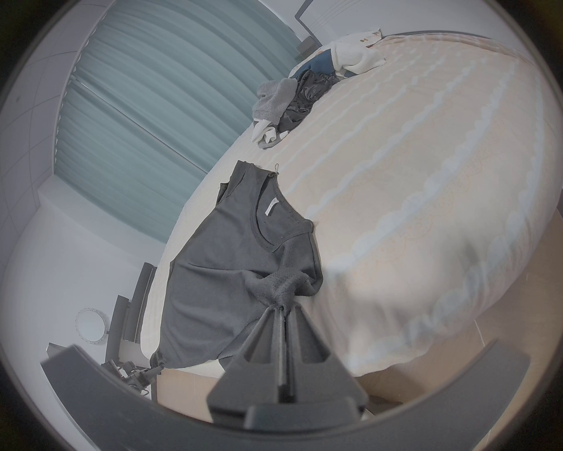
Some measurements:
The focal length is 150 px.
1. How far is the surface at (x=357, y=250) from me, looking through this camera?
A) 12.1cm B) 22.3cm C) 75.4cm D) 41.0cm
A) 12.1cm
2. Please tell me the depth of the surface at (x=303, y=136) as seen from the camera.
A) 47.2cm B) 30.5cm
B) 30.5cm
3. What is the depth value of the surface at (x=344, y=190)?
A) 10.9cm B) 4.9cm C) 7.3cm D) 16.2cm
D) 16.2cm
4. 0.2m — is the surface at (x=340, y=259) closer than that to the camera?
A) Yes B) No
A) Yes
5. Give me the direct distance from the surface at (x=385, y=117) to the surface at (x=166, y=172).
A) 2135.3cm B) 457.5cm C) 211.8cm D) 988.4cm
C) 211.8cm
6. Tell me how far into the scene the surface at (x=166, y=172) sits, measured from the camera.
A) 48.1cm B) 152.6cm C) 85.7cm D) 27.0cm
B) 152.6cm
